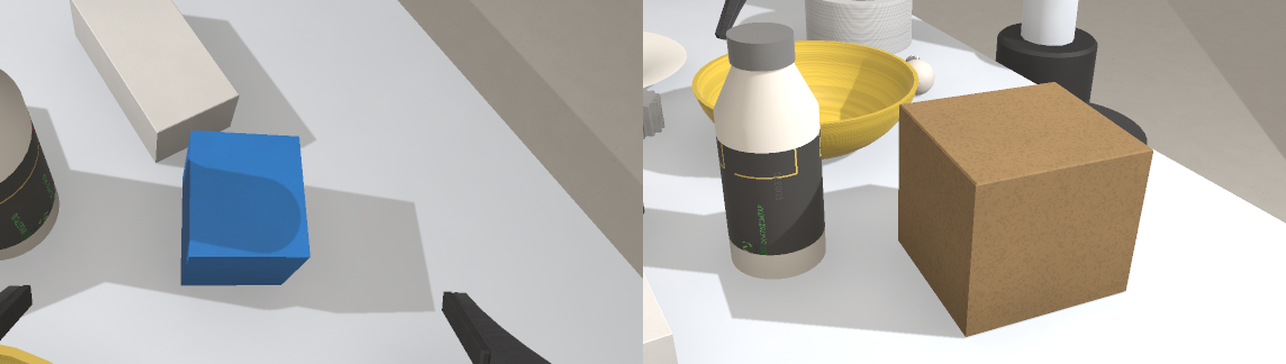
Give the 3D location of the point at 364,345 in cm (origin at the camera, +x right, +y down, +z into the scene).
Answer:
(2.0, 7.8, 25.8)

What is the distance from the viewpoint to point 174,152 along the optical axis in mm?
265

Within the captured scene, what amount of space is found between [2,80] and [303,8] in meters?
0.213

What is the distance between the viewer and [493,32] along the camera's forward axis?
151.0cm

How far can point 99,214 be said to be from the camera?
242mm

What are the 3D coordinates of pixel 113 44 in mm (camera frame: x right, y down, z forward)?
(-102, -68, 244)

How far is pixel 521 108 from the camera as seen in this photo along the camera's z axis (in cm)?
141.7

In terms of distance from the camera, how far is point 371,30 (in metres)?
0.343

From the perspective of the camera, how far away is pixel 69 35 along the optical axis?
27.5 centimetres

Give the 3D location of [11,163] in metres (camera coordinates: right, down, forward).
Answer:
(-0.103, -0.006, 0.163)

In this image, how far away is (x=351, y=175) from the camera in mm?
294

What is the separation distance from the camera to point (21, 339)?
212mm

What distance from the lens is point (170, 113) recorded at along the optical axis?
0.782 ft
